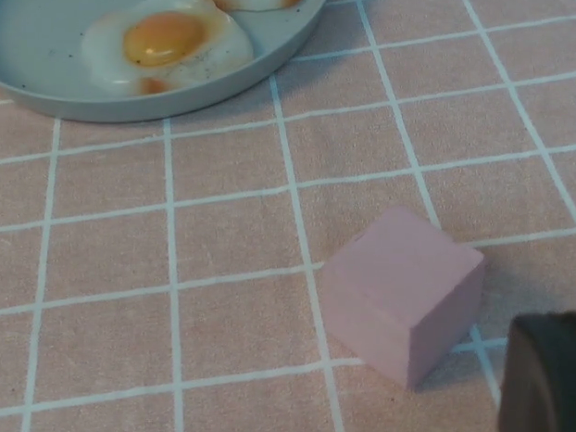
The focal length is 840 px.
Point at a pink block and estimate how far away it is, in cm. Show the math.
Pixel: (403, 293)
Edge pixels: (353, 353), (446, 233)
Size in the image = sqrt((446 - 353)^2 + (353 - 233)^2) = 152 px
Physical size: about 4.7 cm
Depth = focal length * physical size / size in the image = 840 * 4.7 / 152 = 26.0 cm
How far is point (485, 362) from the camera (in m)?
0.26
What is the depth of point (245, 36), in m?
0.39
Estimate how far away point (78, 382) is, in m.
0.27
